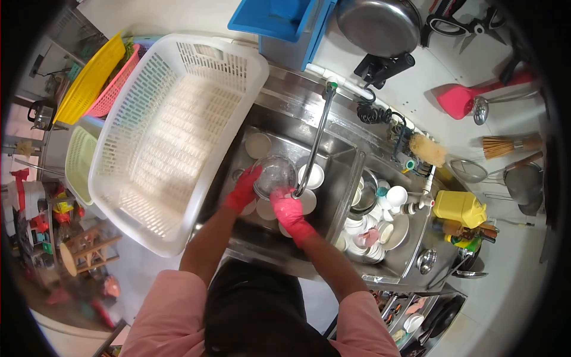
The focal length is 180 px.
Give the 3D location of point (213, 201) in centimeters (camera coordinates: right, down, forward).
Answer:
(-30.8, 7.5, 80.3)

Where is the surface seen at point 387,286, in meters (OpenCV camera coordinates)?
(0.487, 0.465, 0.631)

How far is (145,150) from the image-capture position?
0.505 meters

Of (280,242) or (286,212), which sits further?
(280,242)

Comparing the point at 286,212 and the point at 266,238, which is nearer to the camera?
the point at 286,212

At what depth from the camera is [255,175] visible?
580 millimetres

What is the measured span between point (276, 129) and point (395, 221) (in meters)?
0.804

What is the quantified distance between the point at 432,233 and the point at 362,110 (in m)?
0.740

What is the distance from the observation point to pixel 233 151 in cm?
81.5

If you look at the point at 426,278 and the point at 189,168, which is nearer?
the point at 189,168

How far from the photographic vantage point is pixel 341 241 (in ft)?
2.712

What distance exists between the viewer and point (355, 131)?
24.00 inches

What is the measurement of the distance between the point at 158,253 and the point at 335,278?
413 millimetres

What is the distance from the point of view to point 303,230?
0.489 metres

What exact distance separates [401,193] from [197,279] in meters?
0.886

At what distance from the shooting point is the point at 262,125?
82.2 centimetres

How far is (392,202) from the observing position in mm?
769

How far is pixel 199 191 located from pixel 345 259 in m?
0.354

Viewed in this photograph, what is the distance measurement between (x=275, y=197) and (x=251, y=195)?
0.077 metres

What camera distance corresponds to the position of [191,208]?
0.357 m

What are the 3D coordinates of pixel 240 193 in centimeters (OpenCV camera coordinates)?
(-12.2, 2.4, 54.3)
